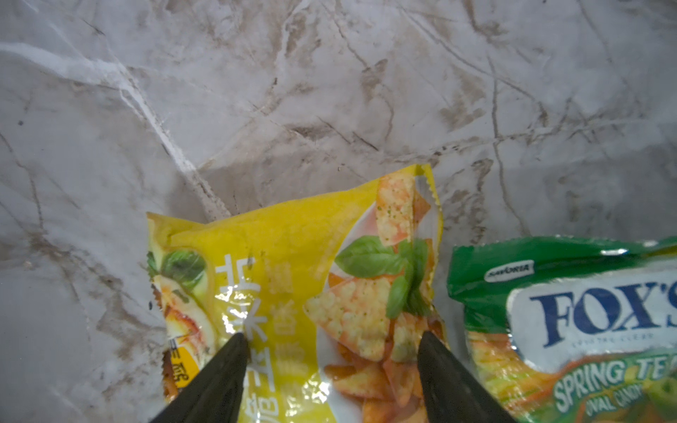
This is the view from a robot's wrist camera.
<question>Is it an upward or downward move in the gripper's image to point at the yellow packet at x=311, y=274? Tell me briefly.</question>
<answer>The gripper should go up.</answer>
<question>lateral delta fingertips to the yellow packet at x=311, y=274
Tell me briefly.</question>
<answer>Around 0.7 centimetres left.</answer>
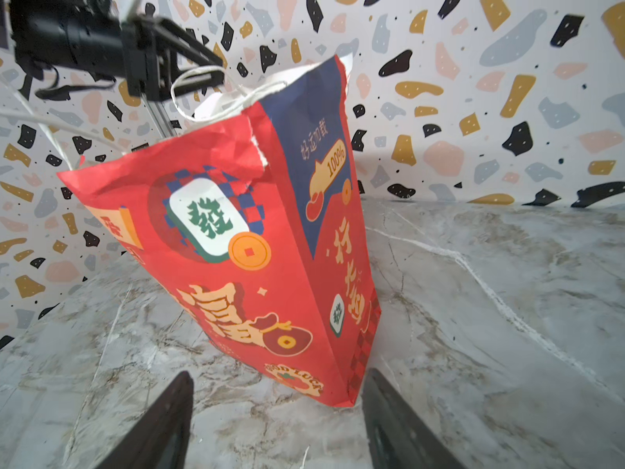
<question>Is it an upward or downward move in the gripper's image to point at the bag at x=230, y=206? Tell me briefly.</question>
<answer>The gripper should go up.</answer>
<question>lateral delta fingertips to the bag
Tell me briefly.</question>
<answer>Around 2.3 centimetres left.</answer>
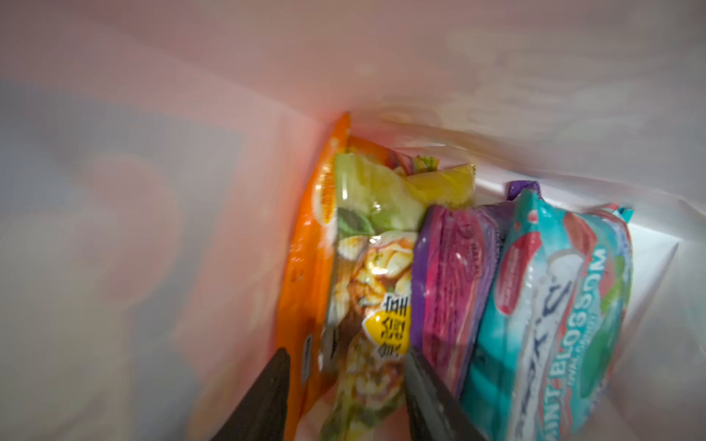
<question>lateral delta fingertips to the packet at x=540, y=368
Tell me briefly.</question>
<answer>Around 8.0 centimetres right.</answer>
